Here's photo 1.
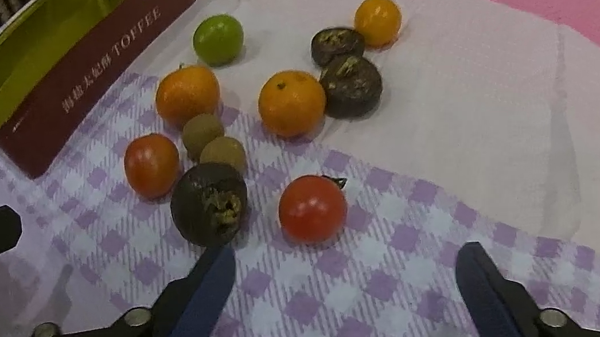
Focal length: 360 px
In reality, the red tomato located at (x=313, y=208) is 31 millimetres wide.
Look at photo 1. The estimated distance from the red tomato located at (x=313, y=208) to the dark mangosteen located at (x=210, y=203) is 45 millimetres.
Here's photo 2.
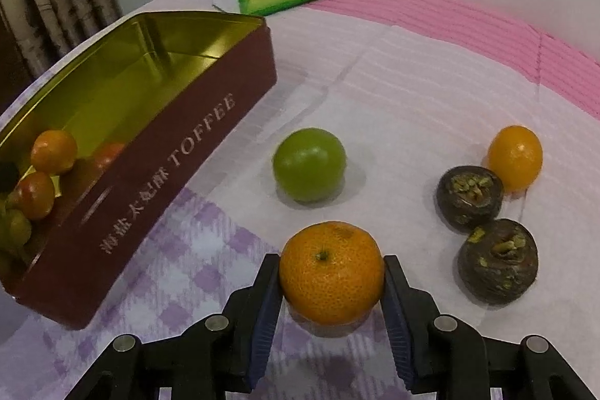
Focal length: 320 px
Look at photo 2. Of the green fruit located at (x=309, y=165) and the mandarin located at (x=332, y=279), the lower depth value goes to the mandarin.
